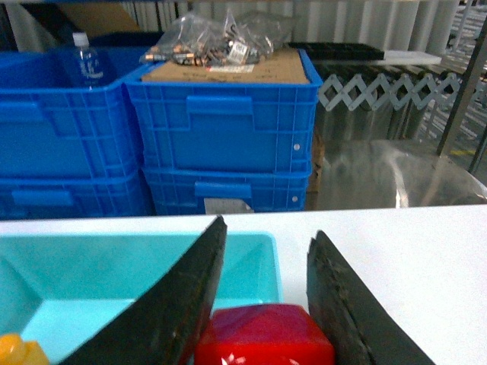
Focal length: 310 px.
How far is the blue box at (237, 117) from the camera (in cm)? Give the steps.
True size: about 29.2 cm
Opposite edges: (140, 126), (314, 110)
Size in pixels = sqrt((314 - 140)^2 + (126 - 110)^2) = 175 px
Depth = focal length * true size / size in pixels = 310 * 29.2 / 175 = 51.7 cm
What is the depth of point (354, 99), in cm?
138.8
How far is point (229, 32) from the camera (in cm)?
66.3
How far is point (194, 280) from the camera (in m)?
0.071
